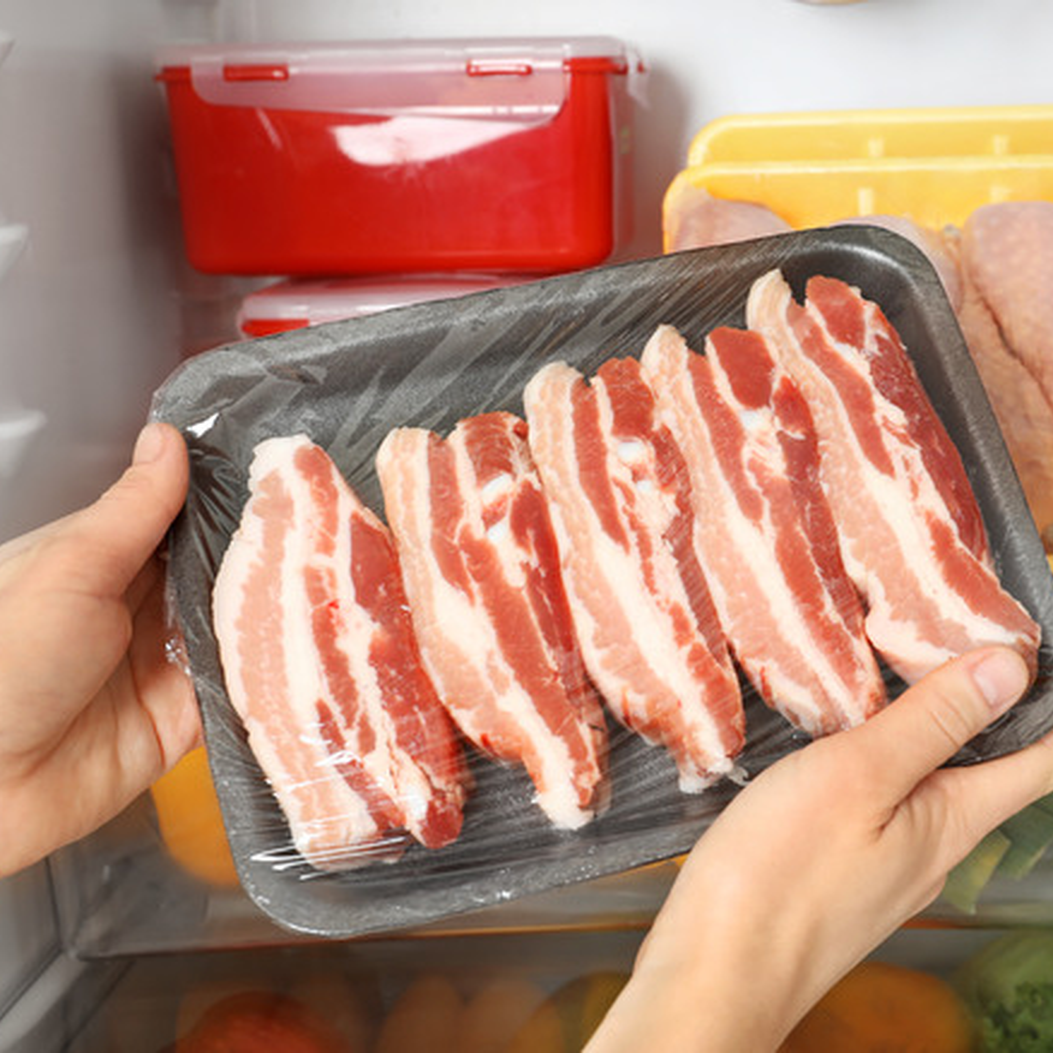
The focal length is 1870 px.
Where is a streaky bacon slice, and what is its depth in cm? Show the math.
Location: (330, 667)
Edges: (268, 441), (383, 859)
Apparent size = sqrt((383 - 268)**2 + (859 - 441)**2) = 434 px
Physical size ~ 12.2 cm
Depth = focal length * physical size / apparent size = 1870 * 12.2 / 434 = 52.6 cm
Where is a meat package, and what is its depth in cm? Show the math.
Location: (602, 546)
Edges: (191, 647), (1006, 453)
Apparent size = sqrt((1006 - 191)**2 + (647 - 453)**2) = 838 px
Physical size ~ 24.1 cm
Depth = focal length * physical size / apparent size = 1870 * 24.1 / 838 = 53.8 cm
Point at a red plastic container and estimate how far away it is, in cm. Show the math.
Location: (402, 152)
Edges: (176, 157), (628, 152)
Apparent size = sqrt((628 - 176)**2 + (157 - 152)**2) = 452 px
Physical size ~ 17.3 cm
Depth = focal length * physical size / apparent size = 1870 * 17.3 / 452 = 71.6 cm
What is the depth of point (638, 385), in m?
0.55
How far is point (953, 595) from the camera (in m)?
0.53
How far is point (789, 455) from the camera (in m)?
0.54
